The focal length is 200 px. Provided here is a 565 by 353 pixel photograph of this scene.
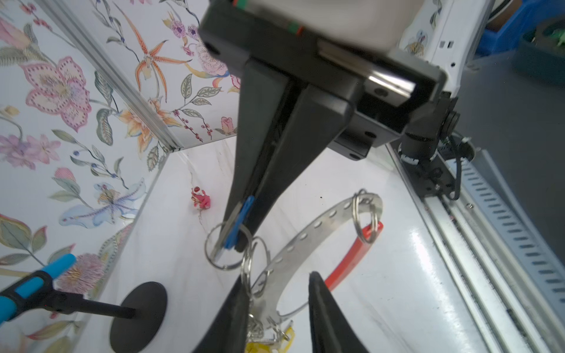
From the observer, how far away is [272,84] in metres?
0.076

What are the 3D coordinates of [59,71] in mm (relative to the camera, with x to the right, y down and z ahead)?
(-560, -239, 503)

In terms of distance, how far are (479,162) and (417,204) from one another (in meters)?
0.152

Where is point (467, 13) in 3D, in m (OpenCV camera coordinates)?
(0.256, -0.201, 0.269)

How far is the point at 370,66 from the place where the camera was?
0.079 metres

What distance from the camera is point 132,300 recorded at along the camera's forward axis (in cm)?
41.3

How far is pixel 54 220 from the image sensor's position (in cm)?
45.5

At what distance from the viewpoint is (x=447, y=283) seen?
0.295m

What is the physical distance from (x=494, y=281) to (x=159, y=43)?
0.864 m

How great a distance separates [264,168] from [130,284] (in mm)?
553

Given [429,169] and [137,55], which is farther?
[137,55]

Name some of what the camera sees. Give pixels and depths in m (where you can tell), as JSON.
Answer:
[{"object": "blue plastic-tagged metal key", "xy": [240, 218], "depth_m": 0.077}, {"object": "thin grey perforated keyring", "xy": [305, 235]}]

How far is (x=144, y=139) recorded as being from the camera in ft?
2.356

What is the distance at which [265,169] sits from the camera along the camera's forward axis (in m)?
0.089

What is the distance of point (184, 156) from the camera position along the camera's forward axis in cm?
71.6

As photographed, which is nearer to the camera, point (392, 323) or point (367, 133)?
point (367, 133)

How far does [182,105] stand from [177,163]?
7.68 inches

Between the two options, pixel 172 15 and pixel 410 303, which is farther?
pixel 172 15
